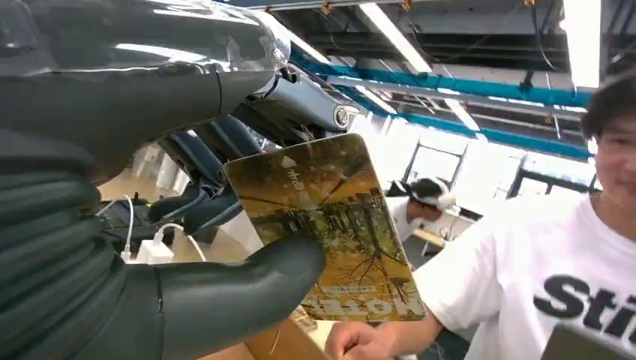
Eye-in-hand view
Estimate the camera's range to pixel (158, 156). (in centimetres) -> 122.4cm.
